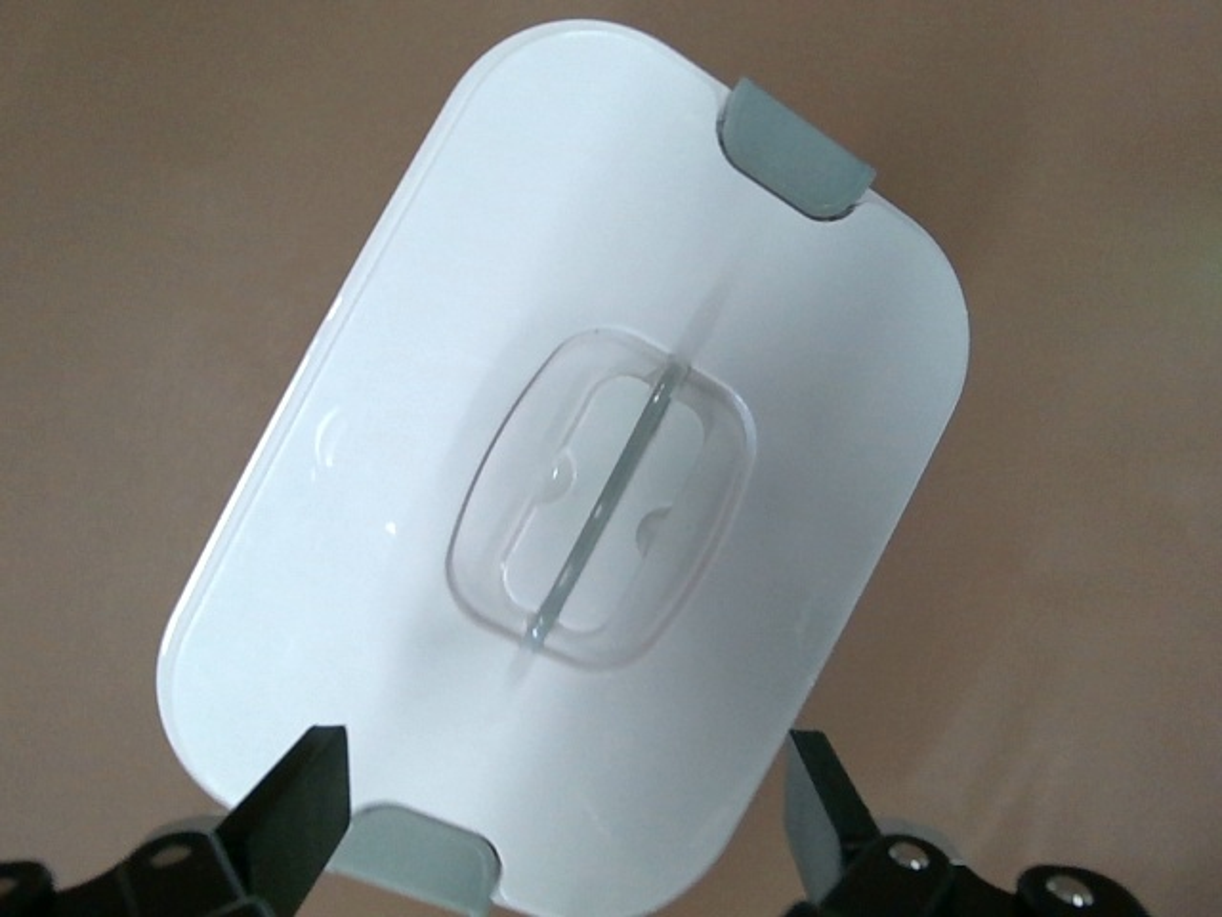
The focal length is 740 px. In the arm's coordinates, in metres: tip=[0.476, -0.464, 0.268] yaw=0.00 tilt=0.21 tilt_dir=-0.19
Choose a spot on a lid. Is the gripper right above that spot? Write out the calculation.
Lid: at (382, 516)
Spot straight below the gripper: (523, 587)
Gap right in the picture ≈ -0.051 m
Gap up in the picture ≈ 0.031 m
Picture right, in the arm's axes = (cos(yaw), sin(yaw)) = (cos(0.00), sin(0.00)) = (1.000, 0.000)
Picture up, in the arm's axes = (-sin(yaw), cos(yaw)) = (0.000, 1.000)
Move = gap right × picture right + gap up × picture up = -0.051 × (1.000, 0.000) + 0.031 × (0.000, 1.000) = (-0.051, 0.031) m
Goal = tip + move = (0.476, -0.464) + (-0.051, 0.031) = (0.425, -0.433) m
Distance to move = √((-0.051)² + 0.031²) = 0.060 m
Lined up (within 0.02 m)? 0.060 ≥ 0.02, so no
